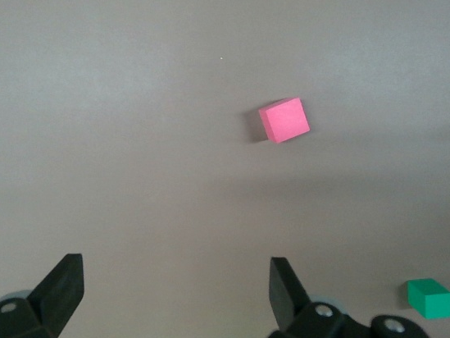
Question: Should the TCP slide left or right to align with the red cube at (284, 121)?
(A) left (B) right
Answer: B

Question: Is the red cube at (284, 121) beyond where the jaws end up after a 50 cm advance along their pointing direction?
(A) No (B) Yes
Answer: A

